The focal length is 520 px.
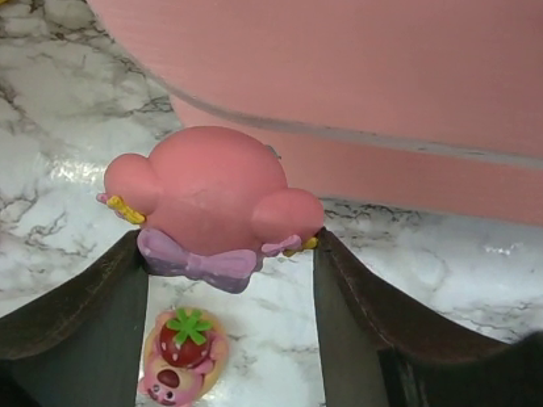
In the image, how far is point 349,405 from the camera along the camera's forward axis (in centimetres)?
9.1

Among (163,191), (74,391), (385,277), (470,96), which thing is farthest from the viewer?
(385,277)

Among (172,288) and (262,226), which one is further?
(172,288)

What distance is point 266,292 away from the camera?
0.353 m

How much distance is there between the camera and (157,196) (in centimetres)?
12.9

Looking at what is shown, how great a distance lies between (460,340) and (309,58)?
0.376 ft

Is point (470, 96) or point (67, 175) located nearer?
point (470, 96)

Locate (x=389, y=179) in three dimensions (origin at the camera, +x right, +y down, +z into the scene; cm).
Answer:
(7.5, -1.6, 33.1)

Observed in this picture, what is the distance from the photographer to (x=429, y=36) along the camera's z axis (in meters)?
0.165

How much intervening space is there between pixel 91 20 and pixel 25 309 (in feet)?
1.106

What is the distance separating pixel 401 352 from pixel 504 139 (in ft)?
0.386

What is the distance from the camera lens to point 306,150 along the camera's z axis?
33.4cm

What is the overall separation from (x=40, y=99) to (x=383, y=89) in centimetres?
29.5

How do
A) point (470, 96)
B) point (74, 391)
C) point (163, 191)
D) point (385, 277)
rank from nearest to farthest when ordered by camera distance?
point (74, 391), point (163, 191), point (470, 96), point (385, 277)

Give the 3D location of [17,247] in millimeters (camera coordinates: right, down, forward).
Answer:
(-181, 31, 362)

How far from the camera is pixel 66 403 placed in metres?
0.076

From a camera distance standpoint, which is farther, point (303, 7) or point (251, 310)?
point (251, 310)

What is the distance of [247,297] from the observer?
35.4 cm

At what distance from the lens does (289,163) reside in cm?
33.5

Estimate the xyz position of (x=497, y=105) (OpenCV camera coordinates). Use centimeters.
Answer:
(7.1, -3.1, 16.2)

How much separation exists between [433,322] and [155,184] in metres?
0.075

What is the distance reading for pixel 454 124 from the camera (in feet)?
0.533
